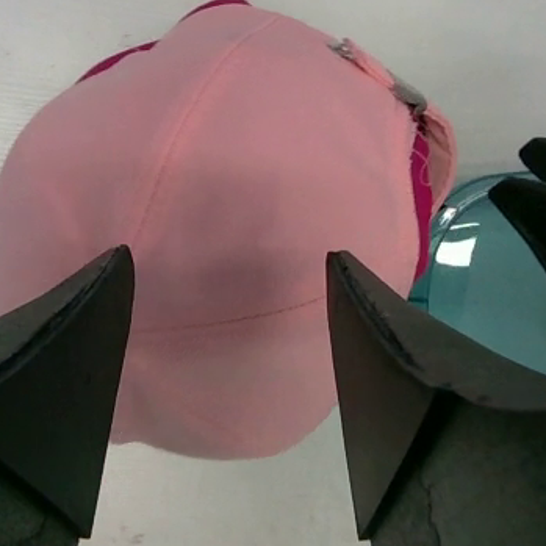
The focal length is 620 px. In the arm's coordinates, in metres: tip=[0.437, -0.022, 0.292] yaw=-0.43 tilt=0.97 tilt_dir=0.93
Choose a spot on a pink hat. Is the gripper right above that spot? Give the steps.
Pink hat: pixel (154, 172)
Where the gripper would land: (130, 233)
Offset right in the image ~ -0.017 m (measured parallel to the ground, though from here the point appears right of the landing spot)
Offset up in the image ~ 0.022 m
Image right, in the arm's axes = (cos(yaw), sin(yaw)) = (cos(-0.43), sin(-0.43)) = (0.909, -0.417)
Image up, in the arm's axes = (-sin(yaw), cos(yaw)) = (0.417, 0.909)
Move = offset right * image right + offset up * image up = -0.017 * (0.909, -0.417) + 0.022 * (0.417, 0.909) = (-0.006, 0.027) m
Target = tip + move = (0.437, -0.022) + (-0.006, 0.027) = (0.431, 0.005) m
Length of the move = sqrt((-0.006)**2 + 0.027**2) = 0.028 m
Lined up (within 0.02 m)? 0.028 >= 0.02, so no
